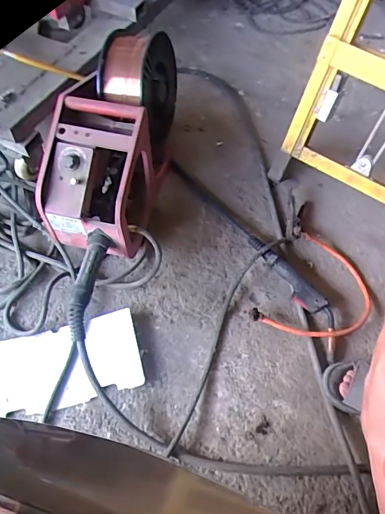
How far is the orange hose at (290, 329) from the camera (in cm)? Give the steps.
Edges: (339, 252), (287, 333)
Physical span ≈ 22.7 cm
Span in the image = √((339 - 287)² + (333 - 252)²) = 96 px
Focal length ≈ 400 px
Depth = focal length · physical span / span in the image = 400 · 22.7 / 96 = 94.6 cm
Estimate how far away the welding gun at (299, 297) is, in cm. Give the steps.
Edges: (249, 236), (333, 361)
Physical span ≈ 35.9 cm
Span in the image = √((333 - 249)² + (361 - 236)²) = 151 px
Depth = focal length · physical span / span in the image = 400 · 35.9 / 151 = 95.1 cm
